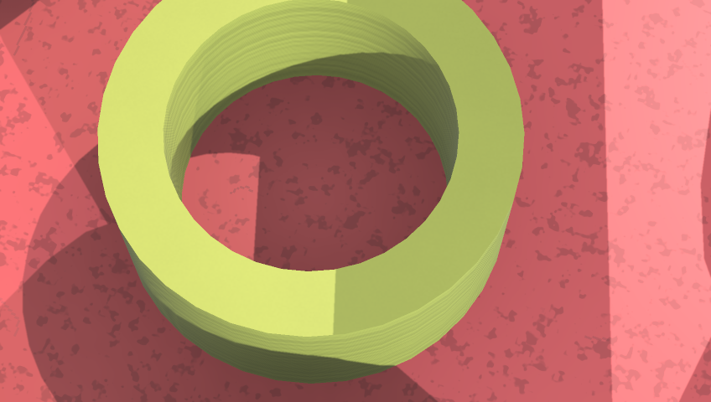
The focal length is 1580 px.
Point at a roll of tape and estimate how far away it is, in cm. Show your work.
Position in the image: (317, 307)
Edge pixels: (105, 191), (515, 191)
Apparent size = 515 − 105 = 410 px
True size ≈ 10.4 cm
Distance from the camera = focal length × true size ÷ apparent size = 1580 × 10.4 ÷ 410 = 40.1 cm
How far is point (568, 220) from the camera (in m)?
0.448
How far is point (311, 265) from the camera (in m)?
0.443
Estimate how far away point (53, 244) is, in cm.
44.4
